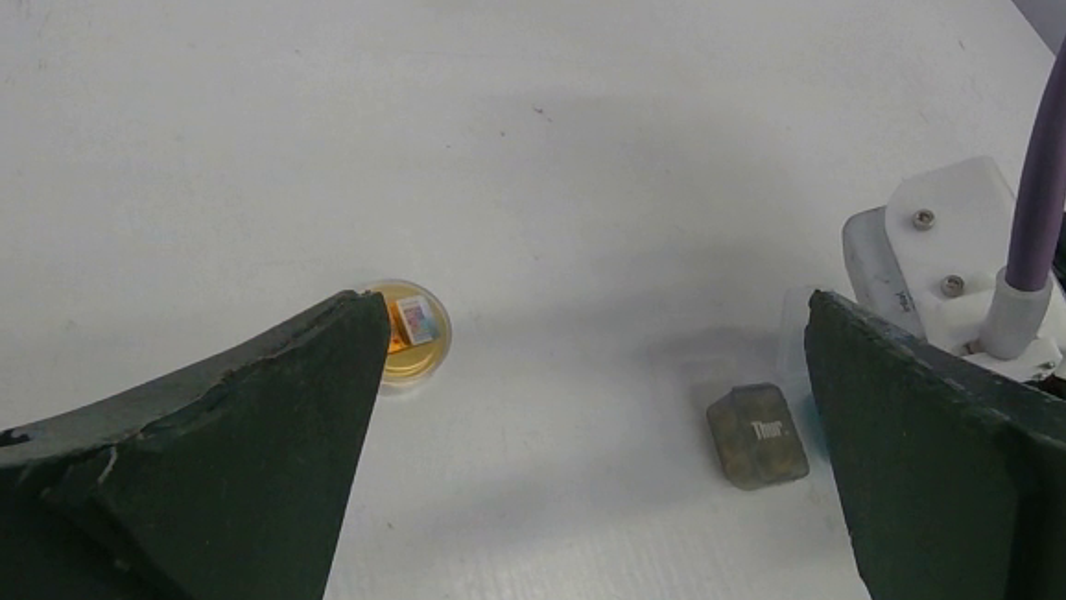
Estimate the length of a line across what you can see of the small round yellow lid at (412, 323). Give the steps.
Actual size ~ 3.5 cm
Edge pixels: (406, 281), (421, 376)
Apparent size = sqrt((421 - 406)**2 + (376 - 281)**2) = 96 px
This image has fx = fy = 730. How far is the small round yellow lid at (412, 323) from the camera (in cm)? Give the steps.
Distance from the camera = focal length * actual size / apparent size = 730 * 3.5 / 96 = 26.6 cm
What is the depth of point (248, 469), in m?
0.093
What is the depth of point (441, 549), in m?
0.233
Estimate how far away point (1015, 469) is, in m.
0.073
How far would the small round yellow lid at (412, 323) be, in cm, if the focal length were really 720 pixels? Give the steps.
Distance from the camera = focal length * actual size / apparent size = 720 * 3.5 / 96 = 26.2 cm
